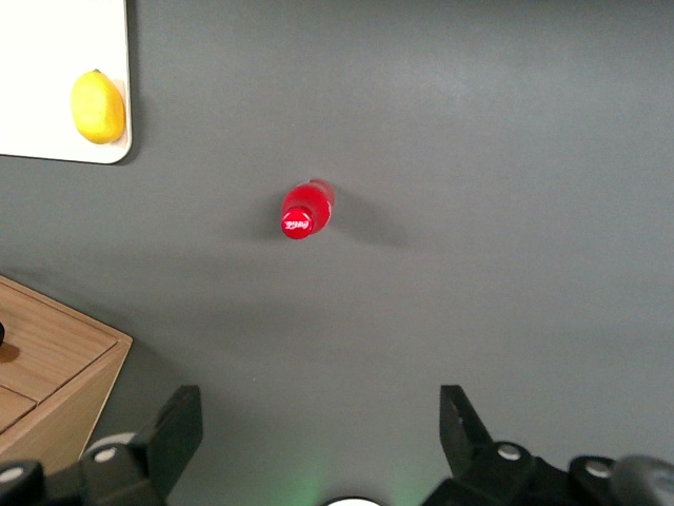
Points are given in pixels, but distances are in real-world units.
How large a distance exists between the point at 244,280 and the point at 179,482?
37.7cm

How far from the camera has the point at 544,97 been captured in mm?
505

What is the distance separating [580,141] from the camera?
20.43 inches

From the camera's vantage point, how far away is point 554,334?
0.591m

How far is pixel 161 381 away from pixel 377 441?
1.139 ft

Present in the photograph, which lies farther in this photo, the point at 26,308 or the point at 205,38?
the point at 26,308

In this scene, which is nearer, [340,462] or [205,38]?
[205,38]

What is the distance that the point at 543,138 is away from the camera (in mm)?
518

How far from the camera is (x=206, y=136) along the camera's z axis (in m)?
0.519

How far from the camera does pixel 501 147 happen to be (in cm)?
52.1

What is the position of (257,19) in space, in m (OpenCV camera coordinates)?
(-0.101, -0.281, 0.484)

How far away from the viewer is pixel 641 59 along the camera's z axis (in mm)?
494

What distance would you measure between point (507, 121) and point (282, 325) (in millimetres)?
408

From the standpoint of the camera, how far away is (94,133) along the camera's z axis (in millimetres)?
477

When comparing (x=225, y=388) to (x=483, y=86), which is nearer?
(x=483, y=86)

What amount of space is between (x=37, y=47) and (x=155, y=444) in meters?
0.582

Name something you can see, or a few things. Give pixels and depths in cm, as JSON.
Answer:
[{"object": "lemon", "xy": [97, 104], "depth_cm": 46.6}, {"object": "red bottle", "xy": [302, 211], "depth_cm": 36.3}]

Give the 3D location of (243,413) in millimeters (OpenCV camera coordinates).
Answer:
(-152, 249, 627)
